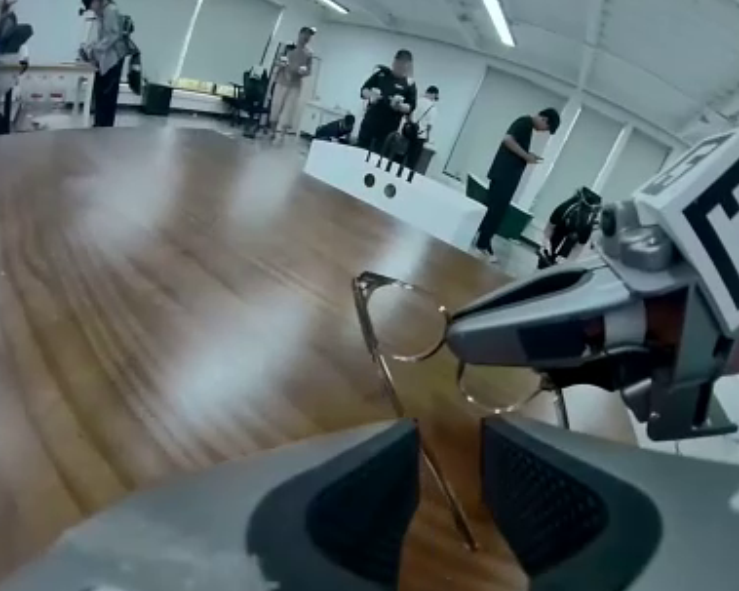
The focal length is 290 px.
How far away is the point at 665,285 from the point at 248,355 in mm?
231

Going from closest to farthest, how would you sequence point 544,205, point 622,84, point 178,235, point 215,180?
point 178,235, point 215,180, point 622,84, point 544,205

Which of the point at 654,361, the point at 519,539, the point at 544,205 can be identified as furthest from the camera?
the point at 544,205

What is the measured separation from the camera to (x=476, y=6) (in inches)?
100.88

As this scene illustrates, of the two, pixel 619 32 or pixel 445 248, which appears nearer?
pixel 445 248

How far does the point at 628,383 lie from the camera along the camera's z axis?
12.5 cm

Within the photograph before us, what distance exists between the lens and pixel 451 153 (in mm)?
4278

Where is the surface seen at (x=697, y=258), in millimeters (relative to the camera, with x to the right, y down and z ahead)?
(126, -12, 71)

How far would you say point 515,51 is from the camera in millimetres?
3099

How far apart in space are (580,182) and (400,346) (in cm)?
476.3

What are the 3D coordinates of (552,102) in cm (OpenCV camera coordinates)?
(260.6, -289.9, 326.1)

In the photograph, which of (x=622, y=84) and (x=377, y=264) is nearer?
(x=377, y=264)

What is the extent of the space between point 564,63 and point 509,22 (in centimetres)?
124.8

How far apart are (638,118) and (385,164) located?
4065mm

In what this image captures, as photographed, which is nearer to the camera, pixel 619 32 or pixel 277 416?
pixel 277 416

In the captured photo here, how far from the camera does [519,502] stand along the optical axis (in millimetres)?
74

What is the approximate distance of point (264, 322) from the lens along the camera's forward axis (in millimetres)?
222

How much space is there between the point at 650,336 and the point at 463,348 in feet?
0.332

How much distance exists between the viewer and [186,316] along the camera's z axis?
0.201 meters

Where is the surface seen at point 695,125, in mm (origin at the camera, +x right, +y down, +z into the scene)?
(3724, -1995, 1781)

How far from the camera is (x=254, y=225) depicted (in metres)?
0.344

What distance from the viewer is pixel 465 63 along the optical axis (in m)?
3.638

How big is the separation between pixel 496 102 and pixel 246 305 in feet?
16.230
